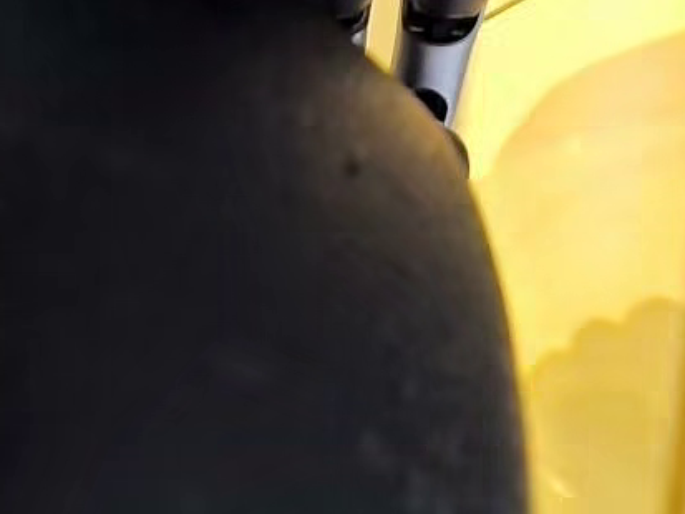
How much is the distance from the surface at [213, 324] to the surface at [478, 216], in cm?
About 4.0 cm
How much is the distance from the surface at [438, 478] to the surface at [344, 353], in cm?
About 1.4 cm
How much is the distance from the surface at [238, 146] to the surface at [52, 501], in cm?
About 3.0 cm
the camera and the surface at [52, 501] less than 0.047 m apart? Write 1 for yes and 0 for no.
1
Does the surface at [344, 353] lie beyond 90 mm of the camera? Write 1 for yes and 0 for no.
0
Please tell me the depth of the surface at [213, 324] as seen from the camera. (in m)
About 0.041 m
